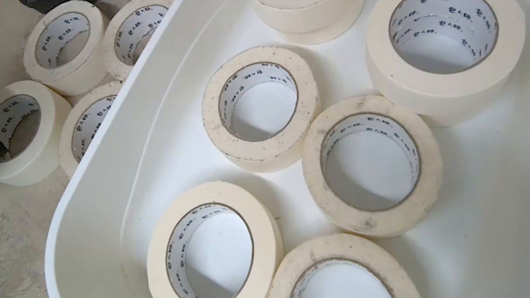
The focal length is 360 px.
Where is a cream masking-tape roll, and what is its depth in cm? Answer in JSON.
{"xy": [447, 19], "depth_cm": 34.8}
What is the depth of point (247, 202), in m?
0.317
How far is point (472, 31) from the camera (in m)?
0.325
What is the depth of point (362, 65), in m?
0.379
